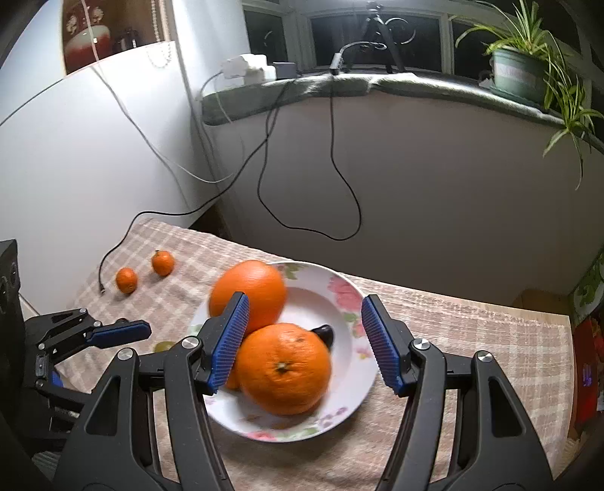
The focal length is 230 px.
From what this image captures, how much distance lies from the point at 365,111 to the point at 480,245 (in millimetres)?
387

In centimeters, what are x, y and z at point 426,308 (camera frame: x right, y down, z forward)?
(13.2, 7.5, 21.8)

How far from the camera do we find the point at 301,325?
0.218m

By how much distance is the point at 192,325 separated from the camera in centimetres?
20.3

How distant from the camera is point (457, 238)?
44.5 centimetres

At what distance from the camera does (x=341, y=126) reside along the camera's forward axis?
1.333 ft

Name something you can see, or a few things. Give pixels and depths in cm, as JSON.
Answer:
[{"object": "dark fruit", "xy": [324, 332], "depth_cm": 19.4}, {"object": "floral plate", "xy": [341, 289], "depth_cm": 21.9}, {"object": "checked cloth", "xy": [468, 332], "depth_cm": 18.3}]

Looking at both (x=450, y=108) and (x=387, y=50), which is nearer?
(x=450, y=108)

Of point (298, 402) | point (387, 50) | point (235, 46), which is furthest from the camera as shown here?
point (235, 46)

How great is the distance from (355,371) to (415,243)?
424 millimetres

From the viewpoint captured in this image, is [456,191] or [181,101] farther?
[181,101]

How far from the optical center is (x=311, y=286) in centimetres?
23.4

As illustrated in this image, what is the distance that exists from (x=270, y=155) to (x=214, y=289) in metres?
0.409

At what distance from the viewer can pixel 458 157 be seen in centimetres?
33.9

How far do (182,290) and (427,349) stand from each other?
297 mm

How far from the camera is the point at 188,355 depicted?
2.65 inches

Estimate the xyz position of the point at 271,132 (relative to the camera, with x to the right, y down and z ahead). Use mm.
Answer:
(-70, -236, 474)

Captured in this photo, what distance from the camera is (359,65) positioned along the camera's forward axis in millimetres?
894
